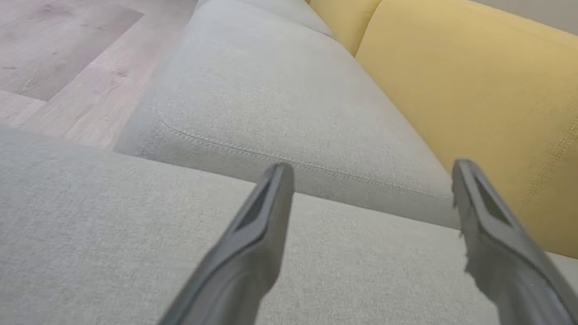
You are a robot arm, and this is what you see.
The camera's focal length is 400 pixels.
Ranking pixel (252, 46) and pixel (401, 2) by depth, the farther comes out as pixel (401, 2).
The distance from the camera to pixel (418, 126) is 0.97 meters.
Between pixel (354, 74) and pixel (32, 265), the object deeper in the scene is pixel (354, 74).
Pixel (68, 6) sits 1.88 meters from the camera.
